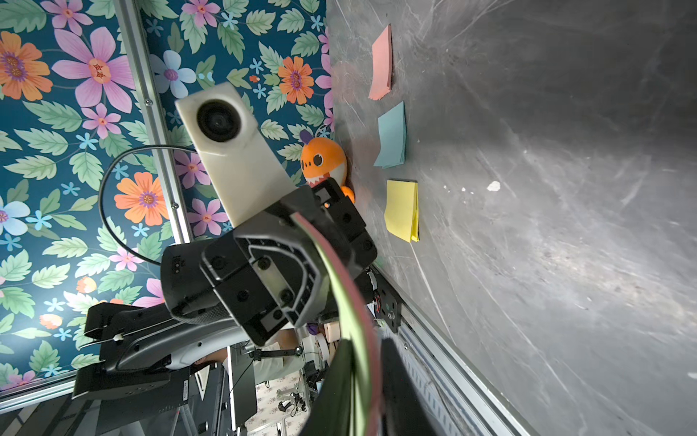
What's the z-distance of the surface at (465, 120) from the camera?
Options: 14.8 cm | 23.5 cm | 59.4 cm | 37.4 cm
23.5 cm
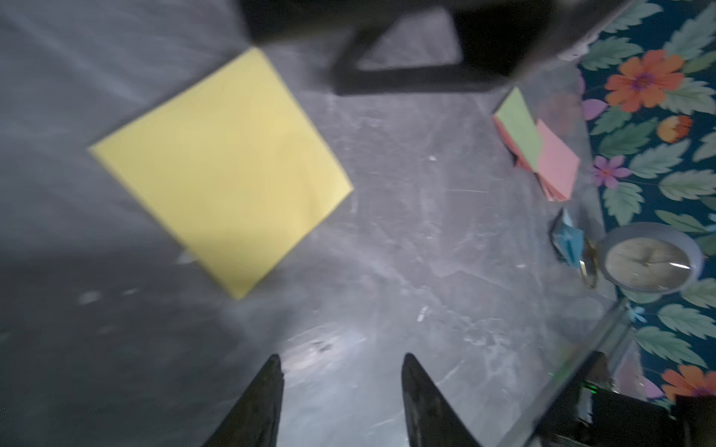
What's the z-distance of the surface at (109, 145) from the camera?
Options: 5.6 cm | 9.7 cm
9.7 cm
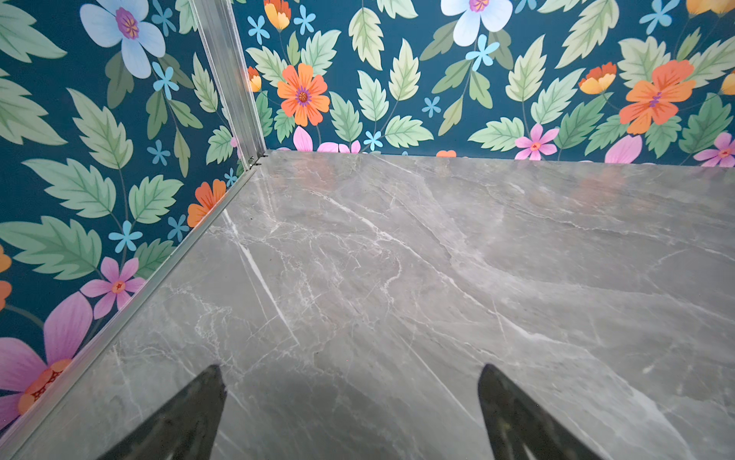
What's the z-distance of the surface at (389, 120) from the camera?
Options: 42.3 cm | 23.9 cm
42.3 cm
